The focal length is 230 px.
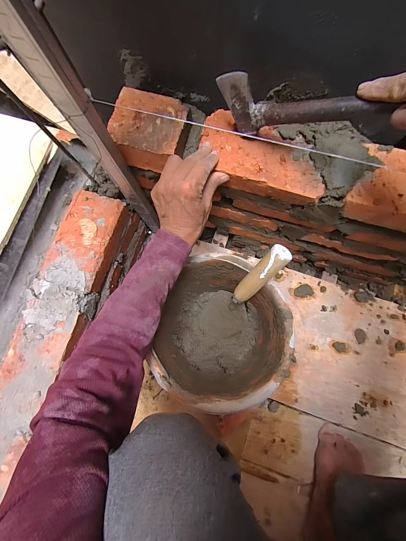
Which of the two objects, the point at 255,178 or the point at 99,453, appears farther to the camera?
the point at 255,178

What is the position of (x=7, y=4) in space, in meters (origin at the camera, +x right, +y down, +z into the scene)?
(-0.139, -0.190, 0.162)

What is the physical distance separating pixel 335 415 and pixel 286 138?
1.839ft

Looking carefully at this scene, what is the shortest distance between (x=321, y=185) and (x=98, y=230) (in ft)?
1.298

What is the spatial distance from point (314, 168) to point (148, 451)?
1.247ft

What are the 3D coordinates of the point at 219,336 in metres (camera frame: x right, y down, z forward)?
(0.035, 0.140, 0.482)

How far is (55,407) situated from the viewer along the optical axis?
0.706 ft

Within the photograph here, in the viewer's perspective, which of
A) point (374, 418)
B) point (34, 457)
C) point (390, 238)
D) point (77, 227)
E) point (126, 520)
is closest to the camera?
point (126, 520)

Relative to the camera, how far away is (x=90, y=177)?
1.517ft

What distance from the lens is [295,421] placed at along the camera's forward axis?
19.78 inches

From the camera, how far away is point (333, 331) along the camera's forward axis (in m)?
0.535

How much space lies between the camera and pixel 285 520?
456 millimetres

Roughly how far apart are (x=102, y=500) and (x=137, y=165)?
1.303 feet

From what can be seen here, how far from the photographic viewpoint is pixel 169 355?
0.408 m

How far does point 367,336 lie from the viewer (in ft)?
1.739

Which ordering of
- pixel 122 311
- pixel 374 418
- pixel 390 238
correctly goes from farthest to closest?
pixel 374 418 > pixel 390 238 > pixel 122 311

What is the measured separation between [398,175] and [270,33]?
0.791 ft

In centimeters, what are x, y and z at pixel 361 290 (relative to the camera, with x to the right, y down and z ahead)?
(39.1, 5.0, 56.3)

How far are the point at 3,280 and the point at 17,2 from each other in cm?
43.9

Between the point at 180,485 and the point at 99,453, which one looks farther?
the point at 99,453

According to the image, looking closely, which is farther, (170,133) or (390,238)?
(390,238)

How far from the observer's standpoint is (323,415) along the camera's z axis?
50.0cm

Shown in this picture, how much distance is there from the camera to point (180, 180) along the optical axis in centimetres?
28.8
